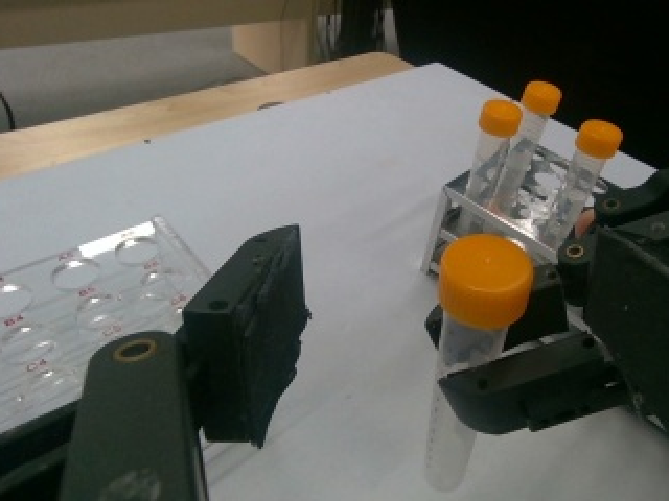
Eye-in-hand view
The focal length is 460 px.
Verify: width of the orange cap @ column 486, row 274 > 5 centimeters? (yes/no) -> No
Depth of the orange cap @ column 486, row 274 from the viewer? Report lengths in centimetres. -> Roughly 10.2 centimeters
